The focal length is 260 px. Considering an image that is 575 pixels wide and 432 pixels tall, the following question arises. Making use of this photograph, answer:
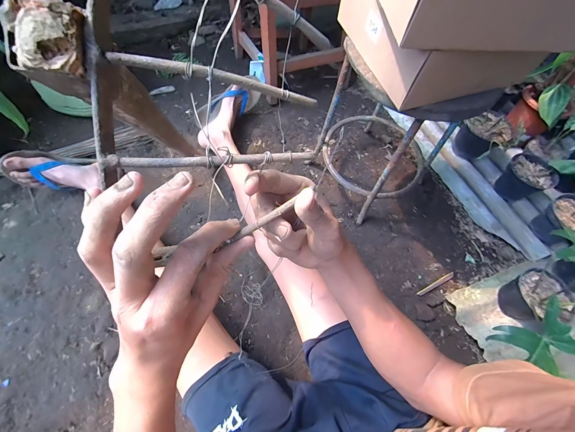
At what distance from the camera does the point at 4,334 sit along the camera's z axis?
57.3cm

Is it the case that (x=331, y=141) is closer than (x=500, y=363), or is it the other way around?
(x=500, y=363)

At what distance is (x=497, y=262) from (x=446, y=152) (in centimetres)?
38.7

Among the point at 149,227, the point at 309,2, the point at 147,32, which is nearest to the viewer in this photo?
the point at 149,227

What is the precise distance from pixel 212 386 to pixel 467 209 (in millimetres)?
828

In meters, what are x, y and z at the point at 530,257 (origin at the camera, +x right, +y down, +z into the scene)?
(0.692, 0.119, 0.744)

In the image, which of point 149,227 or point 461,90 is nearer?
point 149,227

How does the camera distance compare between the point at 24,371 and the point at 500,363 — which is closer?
the point at 500,363

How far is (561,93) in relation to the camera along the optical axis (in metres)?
0.75

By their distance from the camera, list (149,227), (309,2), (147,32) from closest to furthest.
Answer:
(149,227) → (309,2) → (147,32)

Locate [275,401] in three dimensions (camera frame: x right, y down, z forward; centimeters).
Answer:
(-1.9, 30.0, 42.7)

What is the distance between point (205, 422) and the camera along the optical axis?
1.352 ft

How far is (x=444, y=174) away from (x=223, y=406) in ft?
2.84

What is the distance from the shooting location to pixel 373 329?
0.33 meters

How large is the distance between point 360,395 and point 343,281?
22.1cm

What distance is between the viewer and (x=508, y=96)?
0.95 meters

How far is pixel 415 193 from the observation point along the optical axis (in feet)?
2.69

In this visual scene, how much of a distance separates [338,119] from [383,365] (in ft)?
2.74

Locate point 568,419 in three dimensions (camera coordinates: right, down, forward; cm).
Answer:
(21.8, 15.7, 20.3)

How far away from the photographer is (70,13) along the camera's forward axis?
0.457 ft

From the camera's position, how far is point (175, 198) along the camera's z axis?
142 mm

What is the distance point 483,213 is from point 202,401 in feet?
2.84

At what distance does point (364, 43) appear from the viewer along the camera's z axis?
1.513ft
